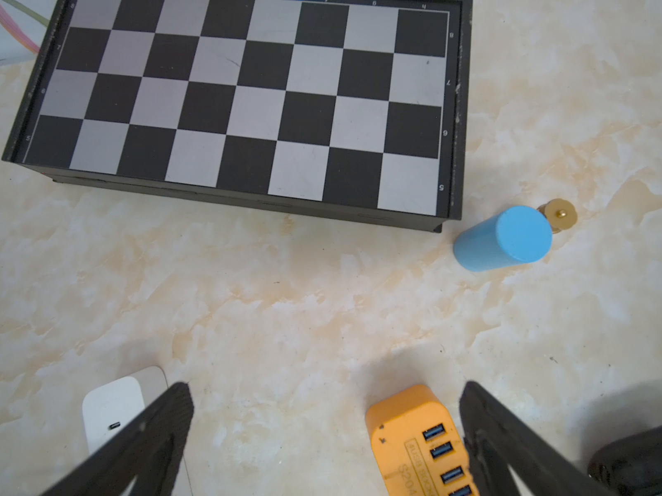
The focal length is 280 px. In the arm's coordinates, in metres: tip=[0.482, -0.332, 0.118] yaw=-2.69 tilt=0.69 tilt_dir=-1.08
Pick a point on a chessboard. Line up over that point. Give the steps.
Chessboard: at (287, 106)
Going straight down, the gripper lands at: (332, 352)
Gap right in the image ≈ -0.028 m
Gap up in the image ≈ 0.156 m
Image right, in the arm's axes = (cos(yaw), sin(yaw)) = (cos(-2.69), sin(-2.69)) = (-0.900, -0.436)
Image up, in the arm's axes = (-sin(yaw), cos(yaw)) = (0.436, -0.900)
Move = gap right × image right + gap up × image up = -0.028 × (-0.900, -0.436) + 0.156 × (0.436, -0.900) = (0.093, -0.128) m
Goal = tip + move = (0.482, -0.332) + (0.093, -0.128) = (0.575, -0.460) m
Length of the move = √(0.093² + (-0.128)²) = 0.158 m
Lined up to begin with (within 0.02 m)? 0.158 ≥ 0.02, so no
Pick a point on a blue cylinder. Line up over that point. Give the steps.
Blue cylinder: at (508, 240)
Going straight down, the gripper lands at: (332, 352)
Gap right in the image ≈ 0.095 m
Gap up in the image ≈ 0.061 m
Image right, in the arm's axes = (cos(yaw), sin(yaw)) = (cos(-2.69), sin(-2.69)) = (-0.900, -0.436)
Image up, in the arm's axes = (-sin(yaw), cos(yaw)) = (0.436, -0.900)
Move = gap right × image right + gap up × image up = 0.095 × (-0.900, -0.436) + 0.061 × (0.436, -0.900) = (-0.059, -0.096) m
Goal = tip + move = (0.482, -0.332) + (-0.059, -0.096) = (0.423, -0.428) m
Length of the move = √((-0.059)² + (-0.096)²) = 0.113 m
Lined up to begin with (within 0.02 m)? 0.113 ≥ 0.02, so no
